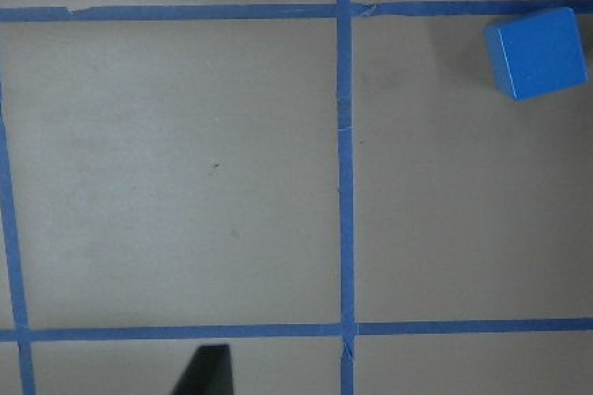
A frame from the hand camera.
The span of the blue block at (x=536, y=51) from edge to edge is 2 in.
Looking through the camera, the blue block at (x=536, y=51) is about 16 in away.
